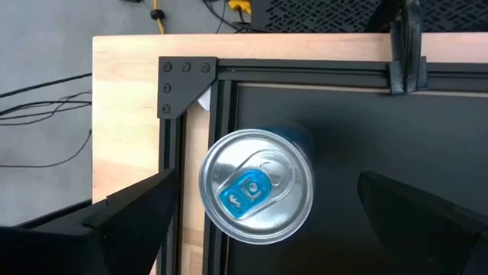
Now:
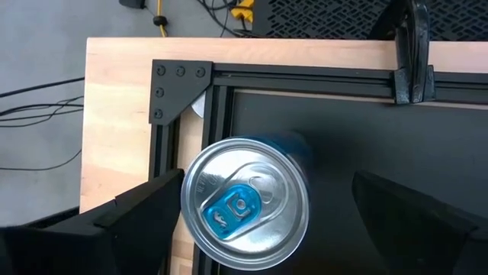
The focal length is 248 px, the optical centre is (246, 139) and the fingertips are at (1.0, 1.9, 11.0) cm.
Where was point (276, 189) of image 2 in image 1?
[284, 173]
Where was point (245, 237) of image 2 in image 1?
[256, 215]
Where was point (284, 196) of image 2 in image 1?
[291, 179]
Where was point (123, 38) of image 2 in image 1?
[128, 36]
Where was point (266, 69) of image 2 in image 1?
[268, 63]
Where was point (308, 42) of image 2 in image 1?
[307, 36]
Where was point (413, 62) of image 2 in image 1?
[407, 54]
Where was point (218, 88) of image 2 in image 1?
[223, 82]
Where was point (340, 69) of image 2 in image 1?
[338, 62]
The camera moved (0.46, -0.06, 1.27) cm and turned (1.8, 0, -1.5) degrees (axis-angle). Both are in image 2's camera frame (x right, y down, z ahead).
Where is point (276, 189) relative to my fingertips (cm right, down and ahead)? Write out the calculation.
In image 1: (284, 173)
Lens distortion: small
Without the rotation = (284, 173) rotated by (-1.8, 0, 1.5) degrees = (283, 182)
Shift in x = 283 - 276 = 7 px, too small to triangulate
Depth by eye ≈ 9.0 cm
Right of the camera = (x - centre x) · depth / focal length = (276 - 246) · 9.0 / 248 = 1.1 cm
Down from the camera = (y - centre y) · depth / focal length = (189 - 139) · 9.0 / 248 = 1.8 cm
Offset = (right, down, depth) - fingertips = (1.1, 1.8, 9.0) - (1.0, 1.9, 11.0) = (0.1, -0.1, -2.0) cm
Would closing now pinch that exact spot? yes
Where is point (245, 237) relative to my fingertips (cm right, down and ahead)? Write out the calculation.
In image 1: (256, 215)
Lens distortion: small
Without the rotation = (256, 215) rotated by (-1.8, 0, 1.5) degrees = (254, 224)
Shift in y = 224 - 237 = -13 px
Pixels from centre = 224 - 139 = 85 px
Depth = (focal length · move down - pixels from centre · move ahead) / shift = (248 · (-0.06) - 85 · 1.27) / (-13) = (-14.88 - 107.95) / (-13) = -122.83 / (-13) = 9.4 cm
Right of the camera = (x - centre x) · depth / focal length = (245 - 246) · 9.4 / 248 = 0.0 cm
Down from the camera = (y - centre y) · depth / focal length = (237 - 139) · 9.4 / 248 = 3.7 cm
Offset = (right, down, depth) - fingertips = (0.0, 3.7, 9.4) - (1.0, 1.9, 11.0) = (-1.0, 1.8, -1.6) cm
Would closing now pinch that exact spot? maybe
